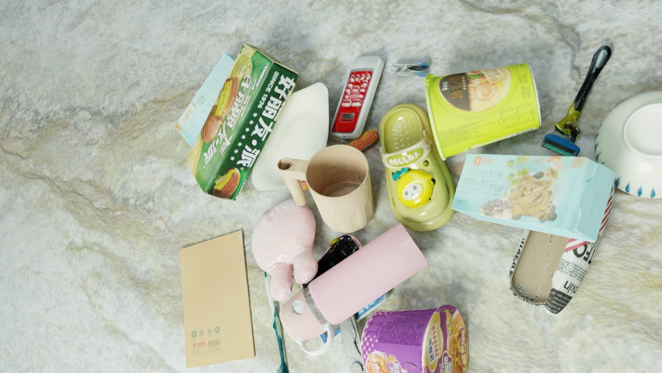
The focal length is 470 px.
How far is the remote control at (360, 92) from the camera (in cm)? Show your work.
Edges: (370, 55), (344, 138)
True size across the view ≈ 13.2 cm
Size in the image = √((370 - 344)² + (138 - 55)²) = 87 px
Depth = focal length × true size / size in the image = 470 × 13.2 / 87 = 71.3 cm
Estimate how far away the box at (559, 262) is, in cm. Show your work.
Edges: (614, 186), (558, 313)
True size across the view ≈ 15.6 cm
Size in the image = √((614 - 558)² + (313 - 186)²) = 139 px
Depth = focal length × true size / size in the image = 470 × 15.6 / 139 = 52.7 cm
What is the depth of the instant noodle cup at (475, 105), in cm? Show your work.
Edges: (428, 117), (537, 95)
True size across the view ≈ 13.9 cm
Size in the image = √((537 - 428)² + (117 - 95)²) = 111 px
Depth = focal length × true size / size in the image = 470 × 13.9 / 111 = 58.9 cm
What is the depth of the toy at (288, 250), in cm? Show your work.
Edges: (284, 200), (284, 300)
True size across the view ≈ 15.0 cm
Size in the image = 300 - 200 = 100 px
Depth = focal length × true size / size in the image = 470 × 15.0 / 100 = 70.5 cm
